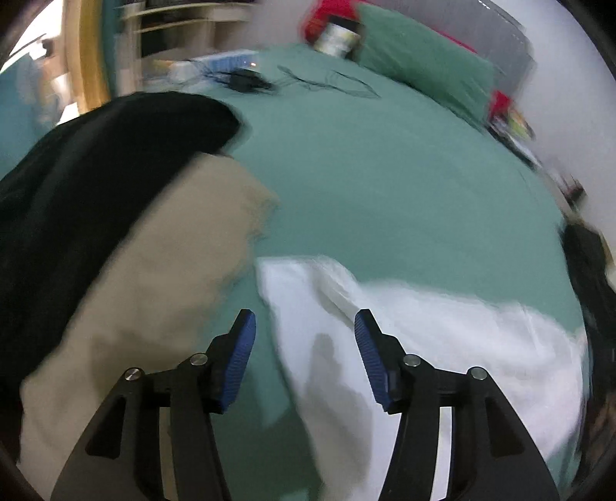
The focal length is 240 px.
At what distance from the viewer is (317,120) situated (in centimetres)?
32.5

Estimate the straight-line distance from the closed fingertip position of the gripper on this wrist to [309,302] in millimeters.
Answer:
34

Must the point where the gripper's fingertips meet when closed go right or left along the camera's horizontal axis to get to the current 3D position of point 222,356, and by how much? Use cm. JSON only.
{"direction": "left", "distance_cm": 3.0}

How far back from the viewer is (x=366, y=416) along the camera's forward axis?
12.4cm

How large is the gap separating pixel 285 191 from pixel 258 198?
0.203ft

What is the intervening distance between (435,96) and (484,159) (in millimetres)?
506

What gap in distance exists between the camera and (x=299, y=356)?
5.61 inches

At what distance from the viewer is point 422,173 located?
12.06 inches

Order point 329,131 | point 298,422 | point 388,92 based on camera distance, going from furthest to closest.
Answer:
point 388,92
point 329,131
point 298,422

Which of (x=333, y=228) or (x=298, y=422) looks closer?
(x=298, y=422)

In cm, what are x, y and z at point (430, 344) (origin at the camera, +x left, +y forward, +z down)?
(-9.3, 15.0, 6.8)

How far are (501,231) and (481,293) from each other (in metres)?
0.172

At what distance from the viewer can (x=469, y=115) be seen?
2.348 ft

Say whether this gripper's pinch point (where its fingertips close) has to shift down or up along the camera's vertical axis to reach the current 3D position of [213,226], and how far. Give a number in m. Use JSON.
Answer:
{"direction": "up", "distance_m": 0.050}

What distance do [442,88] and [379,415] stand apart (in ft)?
3.662

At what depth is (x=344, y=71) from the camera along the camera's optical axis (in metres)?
0.601

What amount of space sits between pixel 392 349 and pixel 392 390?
0.021 meters

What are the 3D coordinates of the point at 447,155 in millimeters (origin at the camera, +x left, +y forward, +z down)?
(-284, 383, -192)

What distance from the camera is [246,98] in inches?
13.05

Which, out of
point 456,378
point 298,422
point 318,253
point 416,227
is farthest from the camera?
point 416,227

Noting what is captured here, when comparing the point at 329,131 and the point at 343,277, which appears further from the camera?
the point at 329,131

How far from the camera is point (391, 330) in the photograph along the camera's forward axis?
0.503 feet

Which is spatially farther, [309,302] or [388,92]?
[388,92]

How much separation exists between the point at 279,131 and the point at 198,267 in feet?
0.763

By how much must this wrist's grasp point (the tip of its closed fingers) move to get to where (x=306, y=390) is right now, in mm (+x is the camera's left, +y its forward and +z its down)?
(-1, 1, 52)

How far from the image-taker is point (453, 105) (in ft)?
2.369

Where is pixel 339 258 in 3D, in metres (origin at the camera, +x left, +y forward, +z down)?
(-0.028, 0.192, 0.005)
